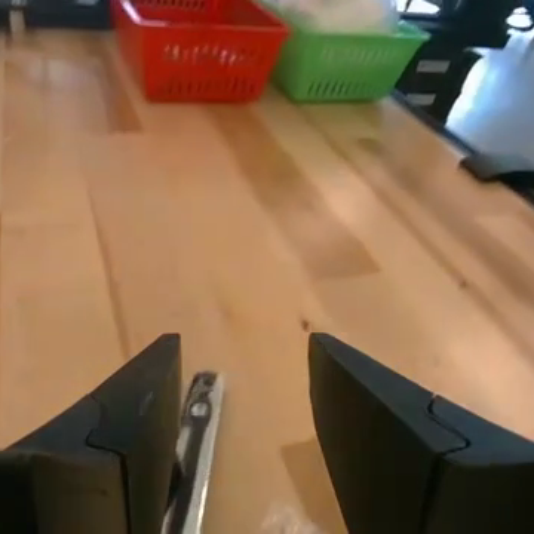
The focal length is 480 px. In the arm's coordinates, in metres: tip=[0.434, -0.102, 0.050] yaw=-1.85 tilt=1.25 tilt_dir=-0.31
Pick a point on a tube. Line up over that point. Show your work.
Tube: at (196, 430)
Going straight down, the gripper lands at: (220, 487)
Gap right in the image ≈ -0.009 m
Gap up in the image ≈ 0.014 m
Image right, in the arm's axes = (cos(yaw), sin(yaw)) = (cos(-1.85), sin(-1.85)) = (-0.276, -0.961)
Image up, in the arm's axes = (-sin(yaw), cos(yaw)) = (0.961, -0.276)
Move = gap right · image right + gap up · image up = -0.009 · (-0.276, -0.961) + 0.014 · (0.961, -0.276) = (0.016, 0.005) m
New position = tip + move = (0.434, -0.102) + (0.016, 0.005) = (0.450, -0.097) m
Length of the move = √(0.016² + 0.005²) = 0.017 m
Lined up to begin with (within 0.02 m)? 0.017 < 0.02, so yes
